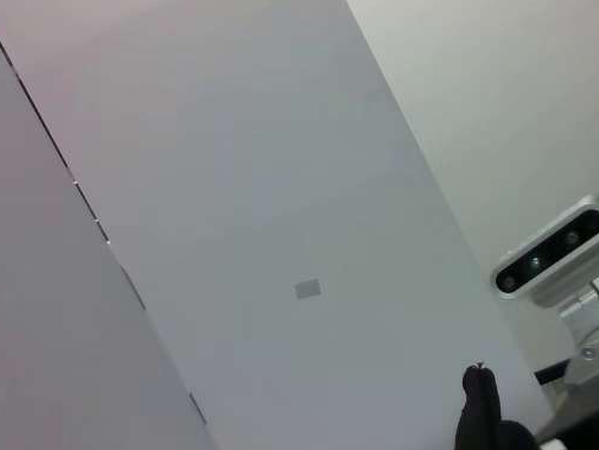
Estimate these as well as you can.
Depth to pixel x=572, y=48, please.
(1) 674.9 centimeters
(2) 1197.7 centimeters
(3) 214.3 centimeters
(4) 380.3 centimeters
3

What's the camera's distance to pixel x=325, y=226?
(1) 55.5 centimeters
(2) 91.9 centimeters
2

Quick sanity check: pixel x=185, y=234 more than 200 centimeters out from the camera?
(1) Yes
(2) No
2

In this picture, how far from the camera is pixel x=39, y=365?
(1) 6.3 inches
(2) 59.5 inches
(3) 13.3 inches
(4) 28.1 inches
4

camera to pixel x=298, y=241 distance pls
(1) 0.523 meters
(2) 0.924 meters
2

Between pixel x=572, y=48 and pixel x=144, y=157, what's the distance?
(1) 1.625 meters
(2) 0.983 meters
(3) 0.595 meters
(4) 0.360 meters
1

